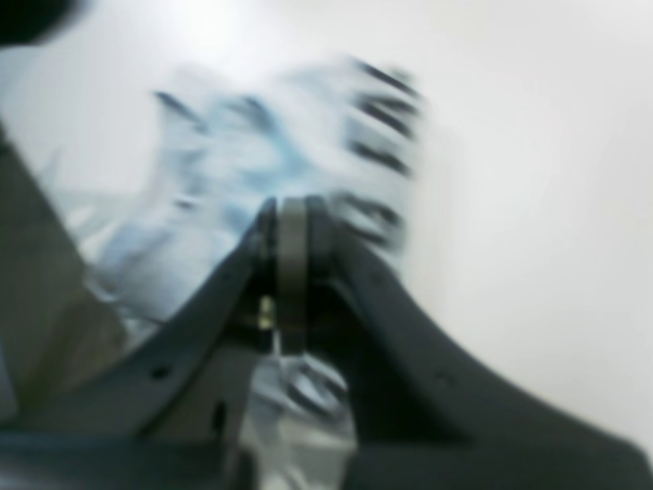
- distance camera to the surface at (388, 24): 25.8 centimeters
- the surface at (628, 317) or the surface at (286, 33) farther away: the surface at (286, 33)
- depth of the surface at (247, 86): 29.1 centimeters
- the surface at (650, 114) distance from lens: 19.4 centimeters
